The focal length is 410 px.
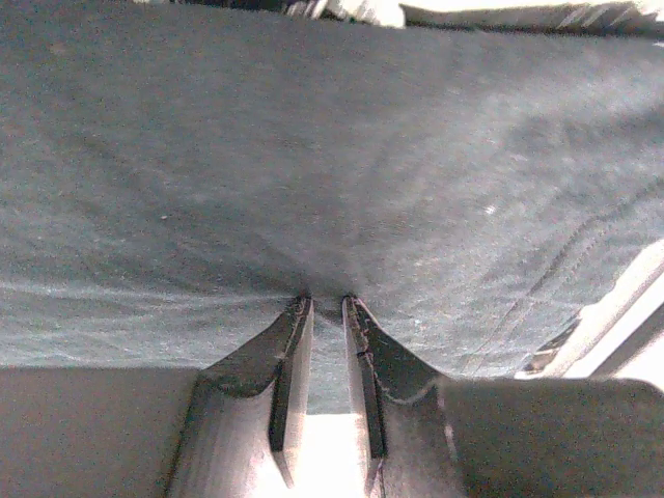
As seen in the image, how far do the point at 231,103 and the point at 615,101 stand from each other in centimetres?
8.5

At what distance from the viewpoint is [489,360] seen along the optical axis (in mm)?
203

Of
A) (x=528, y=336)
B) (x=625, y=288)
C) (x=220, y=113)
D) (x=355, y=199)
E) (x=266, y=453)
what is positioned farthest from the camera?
(x=528, y=336)

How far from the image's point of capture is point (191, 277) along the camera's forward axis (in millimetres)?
132

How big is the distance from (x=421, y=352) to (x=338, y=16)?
0.501ft

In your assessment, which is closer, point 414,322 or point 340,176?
point 340,176

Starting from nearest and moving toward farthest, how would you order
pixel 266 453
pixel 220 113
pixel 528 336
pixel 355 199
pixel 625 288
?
pixel 266 453 < pixel 220 113 < pixel 355 199 < pixel 625 288 < pixel 528 336

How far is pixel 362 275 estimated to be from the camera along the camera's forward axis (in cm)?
13.7

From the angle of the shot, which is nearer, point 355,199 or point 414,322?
point 355,199

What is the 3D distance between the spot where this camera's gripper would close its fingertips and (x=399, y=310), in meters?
0.03

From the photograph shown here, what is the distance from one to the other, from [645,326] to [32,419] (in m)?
0.22

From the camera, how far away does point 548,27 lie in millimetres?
78

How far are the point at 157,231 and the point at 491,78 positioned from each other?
93 mm

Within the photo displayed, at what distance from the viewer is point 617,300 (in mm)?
161

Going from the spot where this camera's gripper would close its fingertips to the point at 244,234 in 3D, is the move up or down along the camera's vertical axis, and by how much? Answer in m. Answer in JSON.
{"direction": "up", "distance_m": 0.024}

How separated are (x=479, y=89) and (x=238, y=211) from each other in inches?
2.61

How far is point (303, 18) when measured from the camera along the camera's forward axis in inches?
2.86

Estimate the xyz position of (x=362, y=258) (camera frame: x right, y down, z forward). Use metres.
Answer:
(0.009, 0.002, 0.130)

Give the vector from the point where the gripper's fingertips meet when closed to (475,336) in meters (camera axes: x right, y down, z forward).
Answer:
(0.066, 0.018, 0.032)

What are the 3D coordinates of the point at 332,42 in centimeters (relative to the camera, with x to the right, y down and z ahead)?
(0.0, -4.0, 7.6)

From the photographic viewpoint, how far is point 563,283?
0.15 metres

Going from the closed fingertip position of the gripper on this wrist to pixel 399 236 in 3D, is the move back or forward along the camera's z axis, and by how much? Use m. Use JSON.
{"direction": "back", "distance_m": 0.027}

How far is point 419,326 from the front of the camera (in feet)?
0.56

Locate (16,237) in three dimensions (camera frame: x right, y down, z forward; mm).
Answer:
(-89, -4, 112)

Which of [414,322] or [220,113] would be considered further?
[414,322]

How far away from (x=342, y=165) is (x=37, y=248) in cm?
9.2

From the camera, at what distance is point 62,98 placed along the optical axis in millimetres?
82
